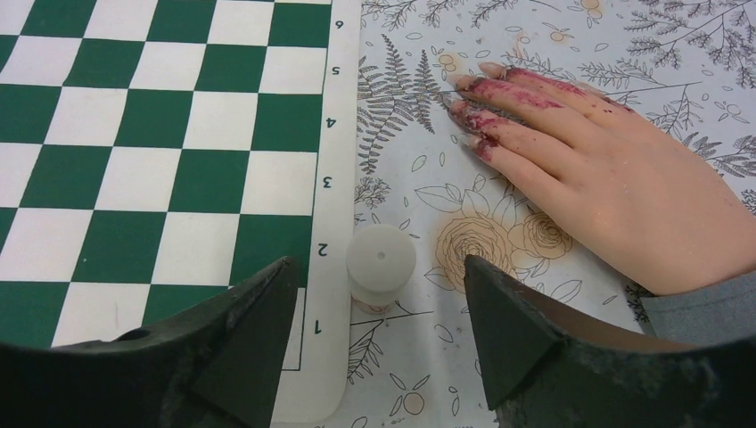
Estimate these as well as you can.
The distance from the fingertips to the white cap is 26 mm.
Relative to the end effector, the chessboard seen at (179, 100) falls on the left.
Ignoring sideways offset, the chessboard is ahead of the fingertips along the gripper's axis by 111 mm.
